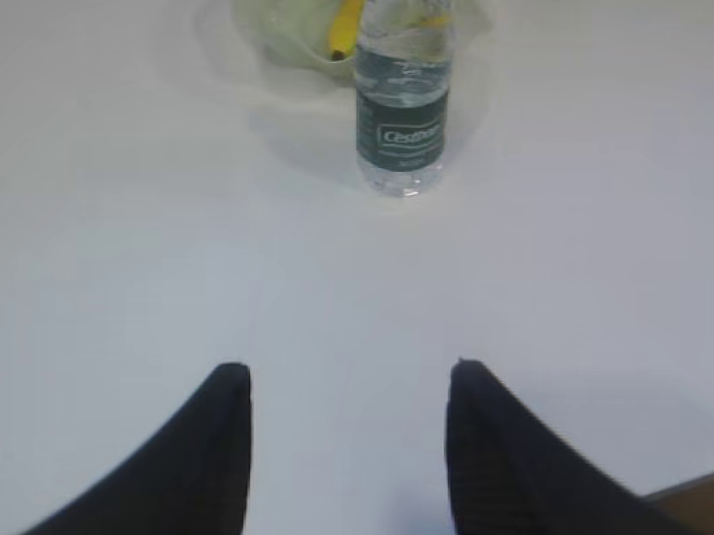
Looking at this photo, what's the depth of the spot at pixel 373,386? 0.369 metres
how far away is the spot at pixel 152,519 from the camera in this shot 0.072 metres
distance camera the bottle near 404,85 0.376 metres
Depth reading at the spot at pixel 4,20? 0.587 metres
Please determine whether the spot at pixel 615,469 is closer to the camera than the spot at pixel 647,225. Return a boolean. true
